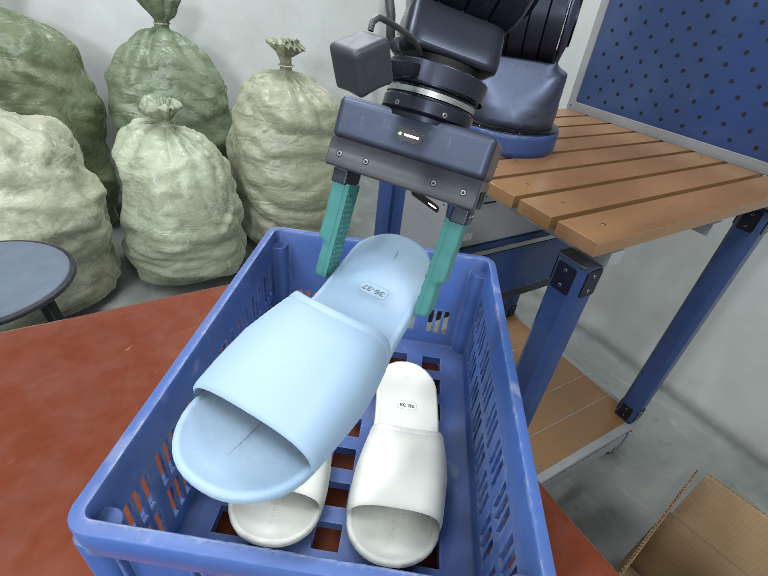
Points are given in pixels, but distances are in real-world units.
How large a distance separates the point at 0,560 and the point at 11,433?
14.7 cm

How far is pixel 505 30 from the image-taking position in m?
0.278

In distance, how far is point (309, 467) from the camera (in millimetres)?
241

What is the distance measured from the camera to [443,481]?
440 millimetres

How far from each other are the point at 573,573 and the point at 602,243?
1.176 feet

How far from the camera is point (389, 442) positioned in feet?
1.481

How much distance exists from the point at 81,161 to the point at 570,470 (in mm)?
1801

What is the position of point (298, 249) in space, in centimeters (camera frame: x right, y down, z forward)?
(-11.5, -5.2, 58.8)

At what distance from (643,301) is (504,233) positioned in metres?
0.924

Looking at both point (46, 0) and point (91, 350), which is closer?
point (91, 350)

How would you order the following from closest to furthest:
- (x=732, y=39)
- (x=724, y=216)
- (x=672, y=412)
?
1. (x=724, y=216)
2. (x=732, y=39)
3. (x=672, y=412)

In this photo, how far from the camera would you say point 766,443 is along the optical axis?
1.305 meters

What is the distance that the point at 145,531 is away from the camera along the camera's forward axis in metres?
0.260

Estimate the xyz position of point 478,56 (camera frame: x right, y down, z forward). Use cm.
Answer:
(5.9, -14.4, 27.1)

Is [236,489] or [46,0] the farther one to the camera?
[46,0]

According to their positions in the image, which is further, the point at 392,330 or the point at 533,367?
the point at 533,367

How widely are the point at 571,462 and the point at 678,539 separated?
0.794 ft

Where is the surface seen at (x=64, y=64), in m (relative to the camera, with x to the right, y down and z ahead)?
(-1.184, -0.829, 1.613)

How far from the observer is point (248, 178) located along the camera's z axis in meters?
1.769

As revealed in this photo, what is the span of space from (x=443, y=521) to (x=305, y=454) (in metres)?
0.276

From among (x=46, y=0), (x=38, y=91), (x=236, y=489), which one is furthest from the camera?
(x=46, y=0)

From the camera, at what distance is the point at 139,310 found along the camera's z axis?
67.1cm

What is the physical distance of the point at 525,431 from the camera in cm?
34.9
